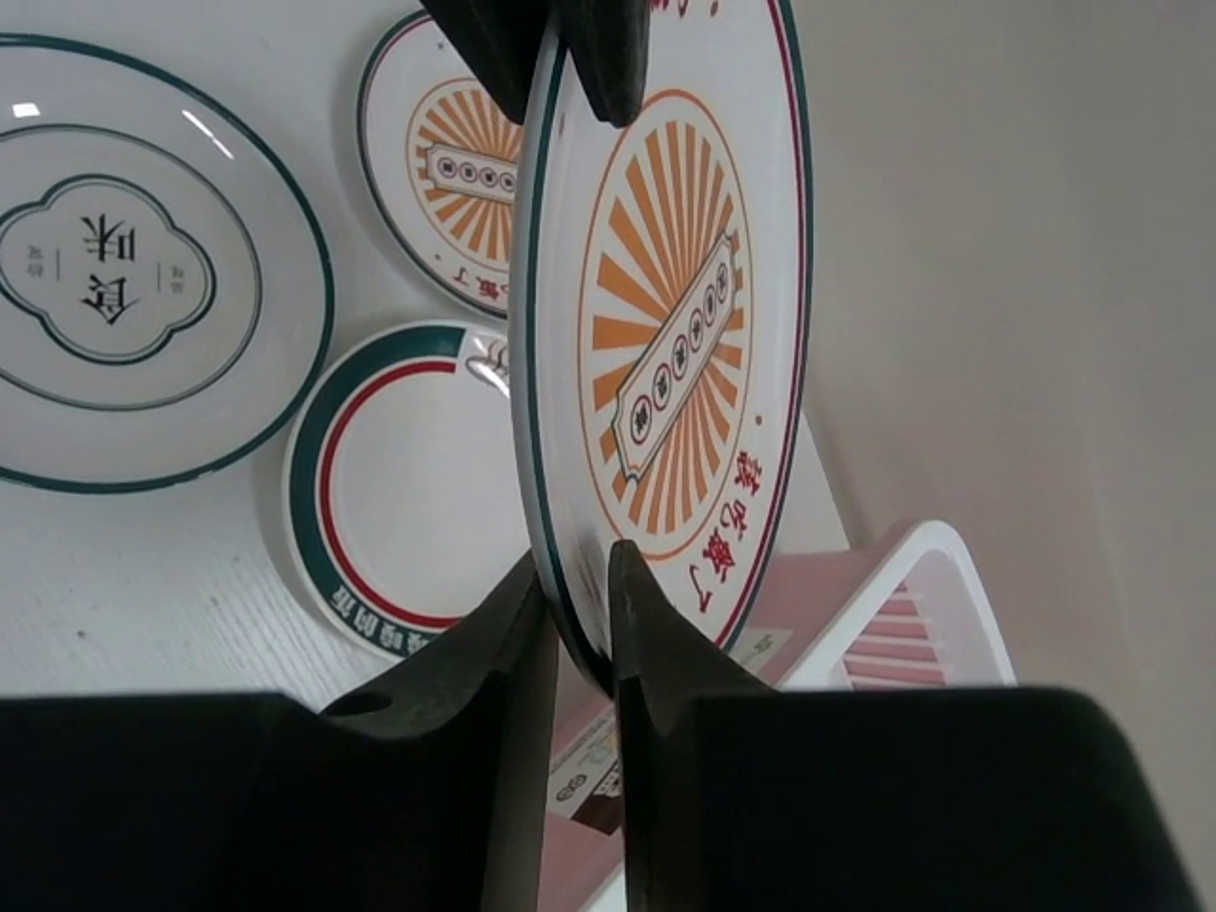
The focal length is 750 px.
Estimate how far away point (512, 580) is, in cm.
12.0
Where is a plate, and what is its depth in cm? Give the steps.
Position in the image: (166, 285)
Edge pixels: (166, 73), (166, 483)
Size in the image = 483 - 73 = 410 px
Real size: about 17.7 cm
Depth = focal length * real size / size in the image = 750 * 17.7 / 410 = 32.4 cm
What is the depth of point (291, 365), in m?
0.345
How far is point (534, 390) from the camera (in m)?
0.112
